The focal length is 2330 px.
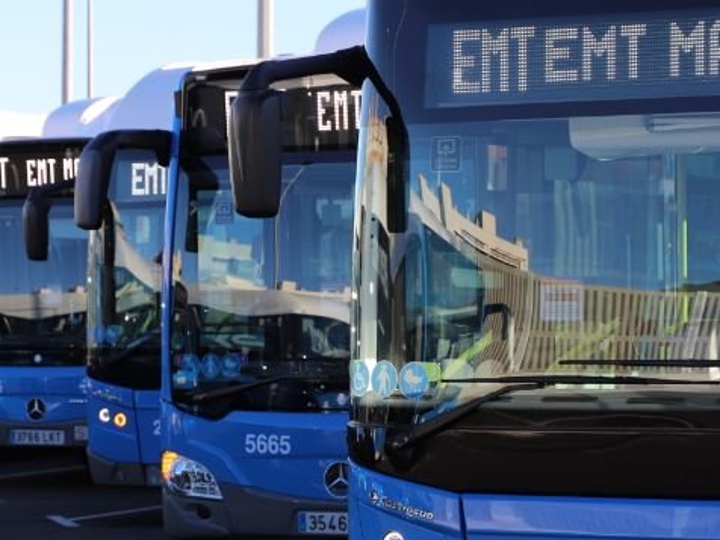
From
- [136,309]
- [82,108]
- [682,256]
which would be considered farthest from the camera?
[82,108]

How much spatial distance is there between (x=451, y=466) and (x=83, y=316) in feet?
43.0

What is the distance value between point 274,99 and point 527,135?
87 cm

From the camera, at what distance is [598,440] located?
732cm

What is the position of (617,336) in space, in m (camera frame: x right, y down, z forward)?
(0.81, 0.21, 7.31)

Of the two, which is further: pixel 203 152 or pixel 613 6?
pixel 203 152

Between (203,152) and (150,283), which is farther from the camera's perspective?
(150,283)

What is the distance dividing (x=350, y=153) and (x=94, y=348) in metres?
5.40

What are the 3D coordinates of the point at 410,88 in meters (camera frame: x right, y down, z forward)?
(0.17, -0.61, 7.81)

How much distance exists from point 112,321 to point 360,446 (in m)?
10.0

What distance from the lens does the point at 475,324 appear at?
24.8ft

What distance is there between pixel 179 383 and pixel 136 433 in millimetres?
3706

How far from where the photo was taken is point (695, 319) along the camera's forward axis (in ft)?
23.9

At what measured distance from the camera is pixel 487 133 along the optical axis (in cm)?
768

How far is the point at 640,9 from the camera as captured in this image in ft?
24.9

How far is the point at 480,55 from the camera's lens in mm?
7746

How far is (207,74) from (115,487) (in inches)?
303

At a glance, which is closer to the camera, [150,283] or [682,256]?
[682,256]

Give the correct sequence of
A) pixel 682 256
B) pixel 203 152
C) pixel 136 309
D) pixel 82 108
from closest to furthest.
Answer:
pixel 682 256
pixel 203 152
pixel 136 309
pixel 82 108

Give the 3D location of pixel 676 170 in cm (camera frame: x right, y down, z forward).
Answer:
(100, -32, 741)

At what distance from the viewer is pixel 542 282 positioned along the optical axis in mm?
7453

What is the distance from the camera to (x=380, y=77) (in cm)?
786

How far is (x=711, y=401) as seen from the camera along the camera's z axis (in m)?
7.20
